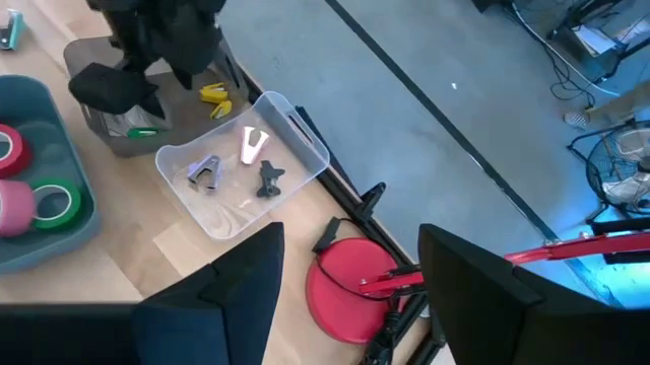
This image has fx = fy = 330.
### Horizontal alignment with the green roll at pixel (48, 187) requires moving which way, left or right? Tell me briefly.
From what I can see, left.

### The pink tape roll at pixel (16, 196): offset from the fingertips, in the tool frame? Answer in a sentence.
Move 0.340 m left, 0.082 m down and 0.227 m forward.

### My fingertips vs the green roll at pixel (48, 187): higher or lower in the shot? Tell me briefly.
In the shot, the fingertips appear lower than the green roll at pixel (48, 187).

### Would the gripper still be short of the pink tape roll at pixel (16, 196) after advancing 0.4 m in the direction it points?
No

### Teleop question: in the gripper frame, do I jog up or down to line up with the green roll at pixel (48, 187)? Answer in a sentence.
In the gripper frame, pointing straight at the green roll at pixel (48, 187) requires the gripper to move down.

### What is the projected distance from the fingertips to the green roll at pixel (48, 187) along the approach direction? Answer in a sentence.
It's 0.264 m.

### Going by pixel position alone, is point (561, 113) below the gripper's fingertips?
No.

